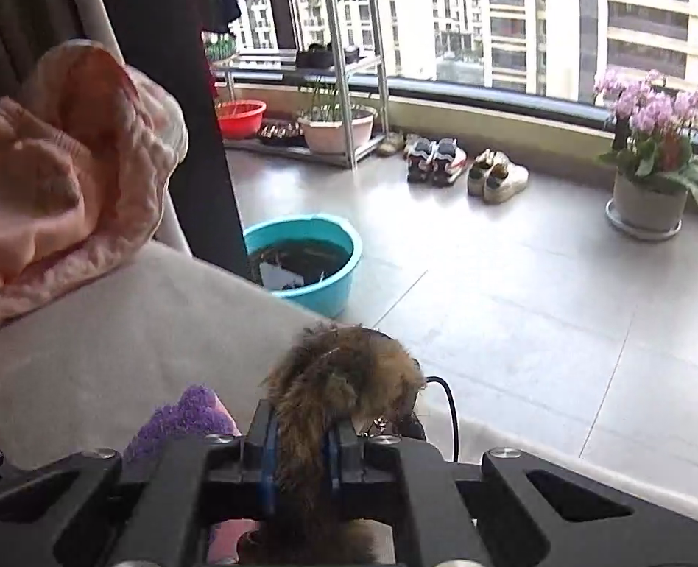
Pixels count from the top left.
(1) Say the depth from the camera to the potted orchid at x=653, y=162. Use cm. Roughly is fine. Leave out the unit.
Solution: 148
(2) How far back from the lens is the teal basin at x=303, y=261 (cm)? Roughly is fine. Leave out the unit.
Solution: 155
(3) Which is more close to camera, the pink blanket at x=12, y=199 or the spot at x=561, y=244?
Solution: pink blanket at x=12, y=199
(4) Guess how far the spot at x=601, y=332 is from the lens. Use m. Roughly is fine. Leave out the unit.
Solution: 1.29
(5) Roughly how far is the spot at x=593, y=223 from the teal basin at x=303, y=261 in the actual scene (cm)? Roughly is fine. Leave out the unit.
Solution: 97
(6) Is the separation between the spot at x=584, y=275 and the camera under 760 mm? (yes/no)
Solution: No
